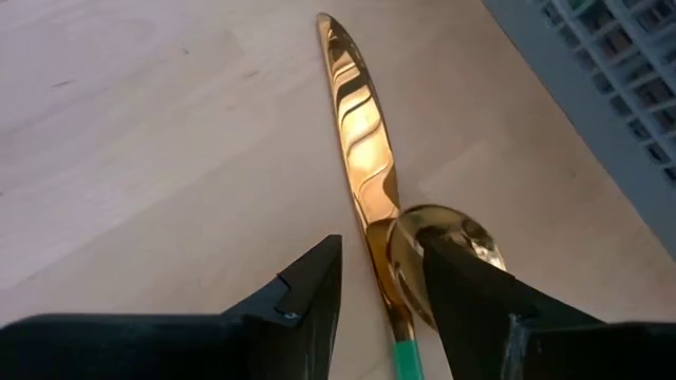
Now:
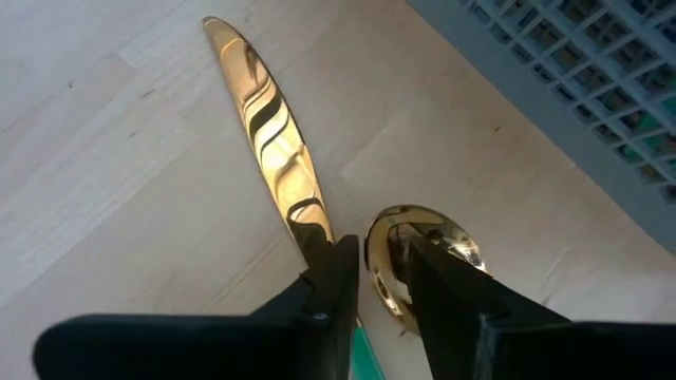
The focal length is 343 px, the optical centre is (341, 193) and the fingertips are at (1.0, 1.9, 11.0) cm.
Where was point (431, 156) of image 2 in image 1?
[505, 189]
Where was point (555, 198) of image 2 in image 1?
[621, 255]
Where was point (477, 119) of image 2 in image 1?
[554, 162]
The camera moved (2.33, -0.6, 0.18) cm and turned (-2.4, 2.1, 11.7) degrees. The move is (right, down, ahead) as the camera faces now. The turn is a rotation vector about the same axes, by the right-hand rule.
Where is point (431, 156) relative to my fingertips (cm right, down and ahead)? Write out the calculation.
Same point in image 1: (505, 189)
Lens distortion: small
Without the rotation = (505, 189) rotated by (2.4, -2.1, -11.7) degrees = (485, 143)
Shift in x = 485 - 431 = 54 px
Pixels from centre = 485 - 341 = 144 px
Depth = (focal length * move right - pixels from centre * move ahead) / shift = (343 * 2.33 - 144 * 0.18) / 54 = (799.19 - 25.92) / 54 = 773.27 / 54 = 14.3 cm
Right of the camera = (x - centre x) * depth / focal length = (431 - 341) * 14.3 / 343 = 3.8 cm
Down from the camera = (y - centre y) * depth / focal length = (156 - 193) * 14.3 / 343 = -1.5 cm
From the fingertips = (right, down, depth) - fingertips = (3.8, -1.5, 14.3) - (1.0, 1.9, 11.0) = (2.8, -3.4, 3.3) cm
Would closing now pinch that exact spot? no
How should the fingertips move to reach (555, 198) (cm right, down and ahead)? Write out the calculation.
Same point in image 1: (621, 255)
Lens distortion: small
Without the rotation = (621, 255) rotated by (2.4, -2.1, -11.7) degrees = (605, 184)
Shift in x = 605 - 555 = 50 px
Pixels from centre = 605 - 341 = 264 px
Depth = (focal length * move right - pixels from centre * move ahead) / shift = (343 * 2.33 - 264 * 0.18) / 50 = (799.19 - 47.52) / 50 = 751.67 / 50 = 15.0 cm
Right of the camera = (x - centre x) * depth / focal length = (555 - 341) * 15.0 / 343 = 9.4 cm
Down from the camera = (y - centre y) * depth / focal length = (198 - 193) * 15.0 / 343 = 0.2 cm
From the fingertips = (right, down, depth) - fingertips = (9.4, 0.2, 15.0) - (1.0, 1.9, 11.0) = (8.4, -1.7, 4.0) cm
Would closing now pinch that exact spot? no
